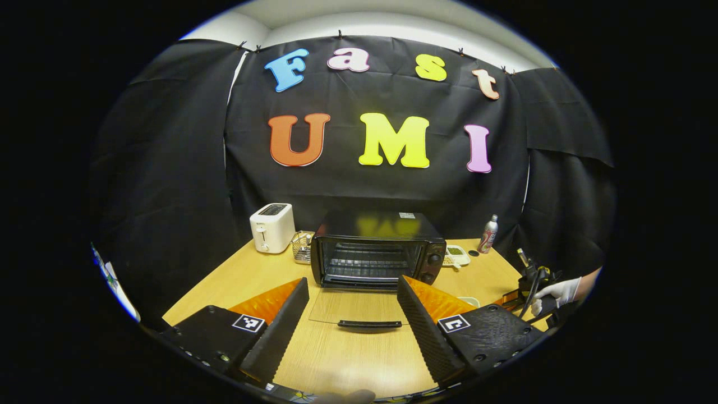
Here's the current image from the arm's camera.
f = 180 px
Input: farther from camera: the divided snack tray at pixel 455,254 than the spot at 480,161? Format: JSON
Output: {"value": false}
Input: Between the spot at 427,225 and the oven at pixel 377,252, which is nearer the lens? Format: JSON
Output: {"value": "spot at 427,225"}
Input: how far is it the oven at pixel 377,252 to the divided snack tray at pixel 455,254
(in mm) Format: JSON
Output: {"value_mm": 308}
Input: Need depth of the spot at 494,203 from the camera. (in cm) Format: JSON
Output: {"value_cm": 76.9}
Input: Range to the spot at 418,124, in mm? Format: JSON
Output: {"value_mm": 705}
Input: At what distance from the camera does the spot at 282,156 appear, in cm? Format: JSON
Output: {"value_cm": 73.9}
